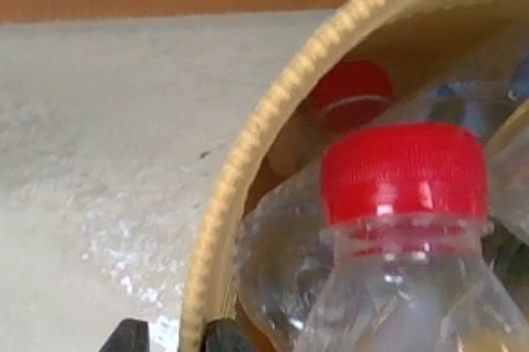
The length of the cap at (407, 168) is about 0.03 m.
